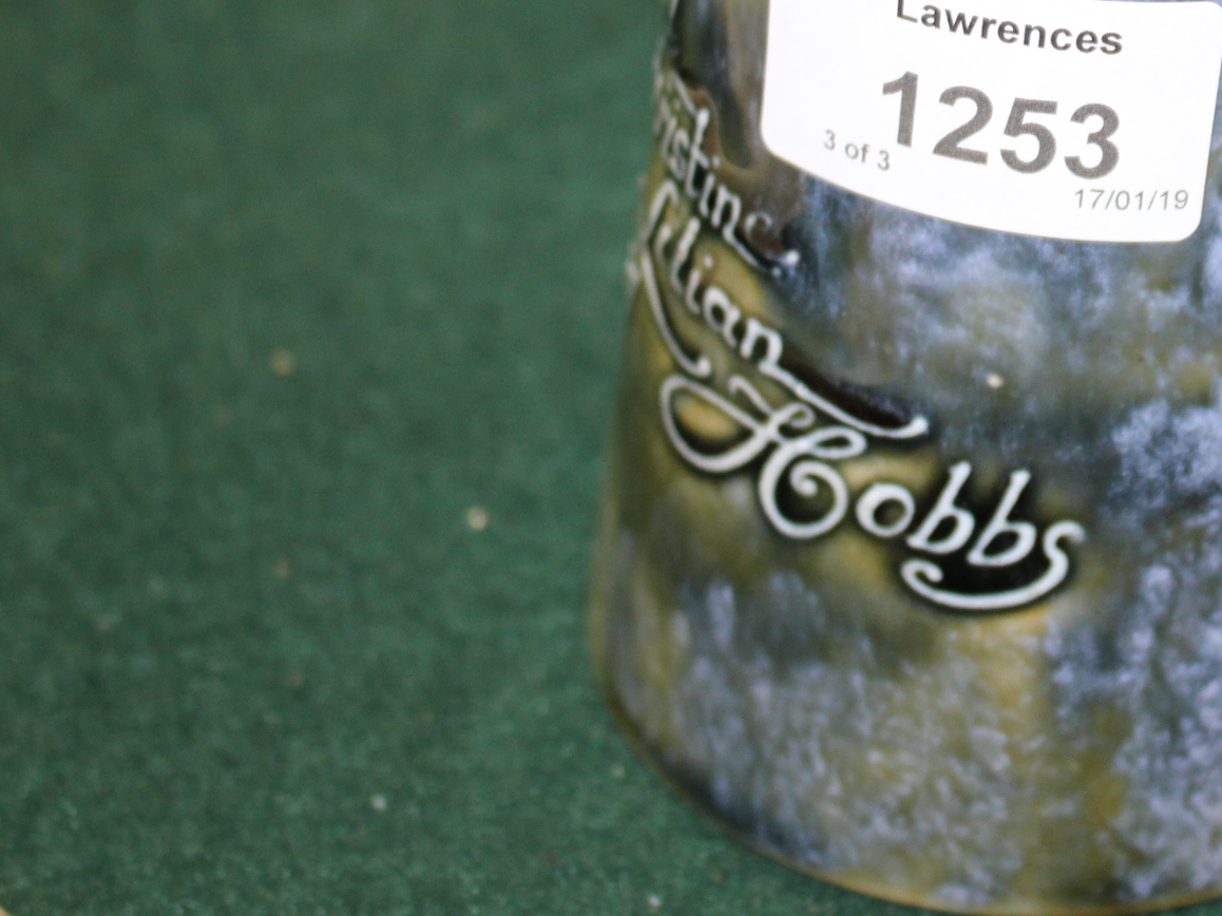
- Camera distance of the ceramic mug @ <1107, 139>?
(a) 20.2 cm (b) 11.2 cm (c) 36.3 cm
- (c) 36.3 cm
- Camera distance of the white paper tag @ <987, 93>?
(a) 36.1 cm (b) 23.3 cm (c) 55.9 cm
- (a) 36.1 cm
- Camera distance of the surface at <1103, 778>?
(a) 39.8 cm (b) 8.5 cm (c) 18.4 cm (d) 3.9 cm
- (a) 39.8 cm
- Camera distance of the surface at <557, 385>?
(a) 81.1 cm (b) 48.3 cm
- (b) 48.3 cm
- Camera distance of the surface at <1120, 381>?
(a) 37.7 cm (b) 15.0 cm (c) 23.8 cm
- (a) 37.7 cm
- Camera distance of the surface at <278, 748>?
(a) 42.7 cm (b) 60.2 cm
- (a) 42.7 cm
